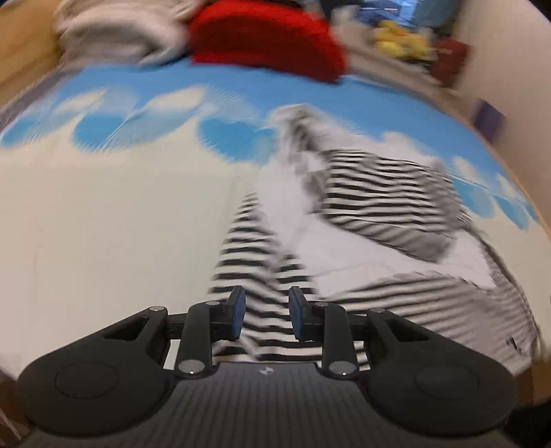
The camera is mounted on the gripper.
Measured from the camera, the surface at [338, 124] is 58cm away.
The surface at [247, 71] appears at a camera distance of 73cm.
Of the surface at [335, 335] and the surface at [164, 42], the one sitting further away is the surface at [164, 42].
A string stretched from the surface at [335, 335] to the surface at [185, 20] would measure 100cm.
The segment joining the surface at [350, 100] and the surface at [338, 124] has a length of 24cm.
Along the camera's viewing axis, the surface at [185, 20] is 64cm out.
